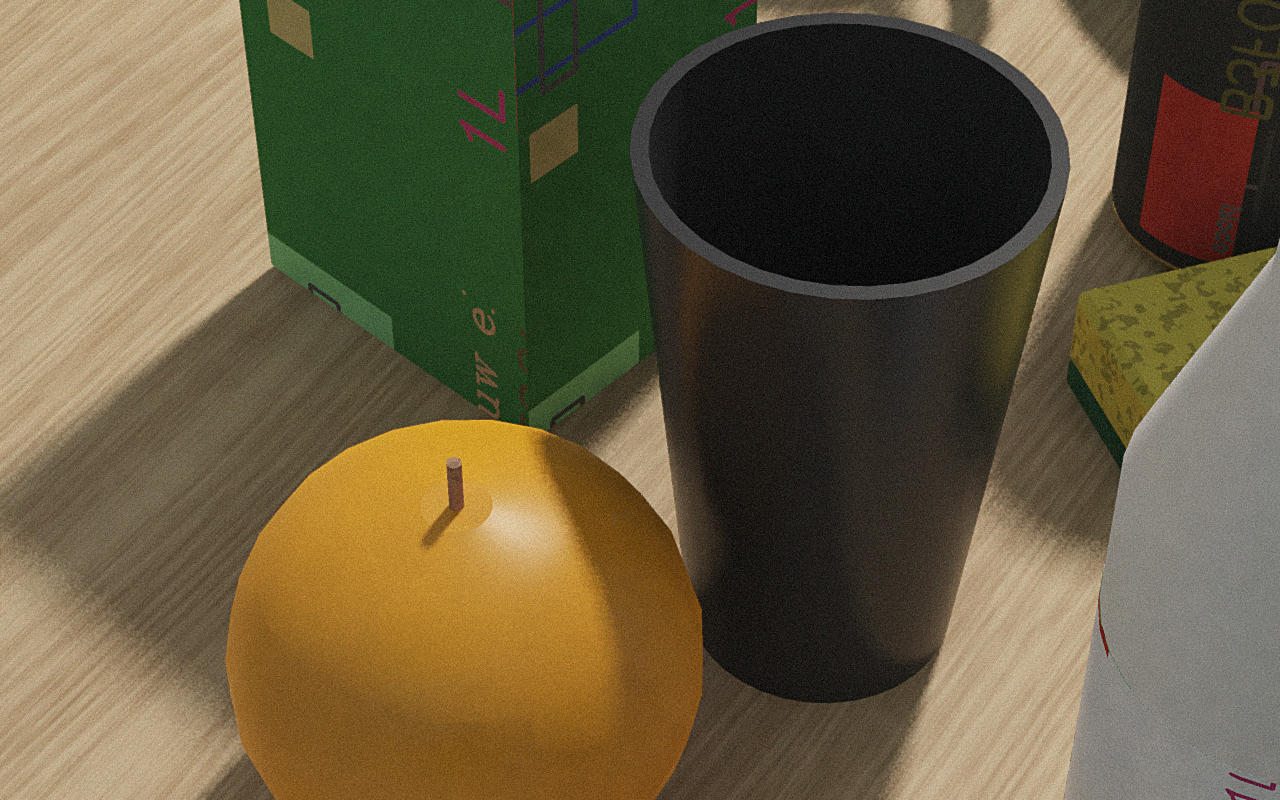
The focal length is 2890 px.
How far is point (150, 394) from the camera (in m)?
0.593
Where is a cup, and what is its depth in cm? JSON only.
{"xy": [837, 383], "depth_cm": 46.4}
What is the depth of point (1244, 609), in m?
0.365
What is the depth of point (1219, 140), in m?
0.585
